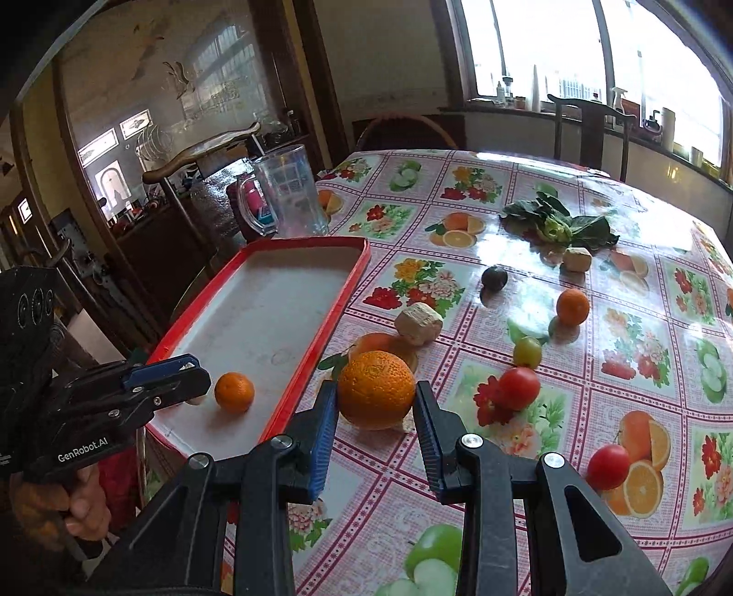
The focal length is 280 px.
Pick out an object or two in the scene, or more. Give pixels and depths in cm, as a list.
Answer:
- large orange [377,390]: 10.7 cm
- dark plum [495,278]: 26.4 cm
- green grape [527,351]: 19.5 cm

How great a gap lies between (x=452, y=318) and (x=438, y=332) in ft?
0.103

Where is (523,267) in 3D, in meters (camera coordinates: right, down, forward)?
(0.175, -0.057, 0.293)

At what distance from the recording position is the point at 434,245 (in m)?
0.352

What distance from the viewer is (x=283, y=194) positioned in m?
0.359

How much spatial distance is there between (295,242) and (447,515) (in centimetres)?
36.4

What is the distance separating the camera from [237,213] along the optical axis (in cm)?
52.2

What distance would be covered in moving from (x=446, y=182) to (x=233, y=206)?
0.428 m

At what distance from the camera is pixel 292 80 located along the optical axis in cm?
116.9

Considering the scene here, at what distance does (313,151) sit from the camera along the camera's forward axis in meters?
1.474

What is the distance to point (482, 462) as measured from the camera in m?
0.068

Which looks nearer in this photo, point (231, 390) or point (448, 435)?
point (448, 435)

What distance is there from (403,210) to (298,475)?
0.422m

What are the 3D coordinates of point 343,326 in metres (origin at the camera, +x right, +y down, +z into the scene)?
(-0.030, 0.011, 0.279)

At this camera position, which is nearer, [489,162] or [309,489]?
[309,489]

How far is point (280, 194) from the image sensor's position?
359 millimetres

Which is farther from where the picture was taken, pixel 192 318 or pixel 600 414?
pixel 192 318

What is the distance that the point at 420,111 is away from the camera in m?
1.378
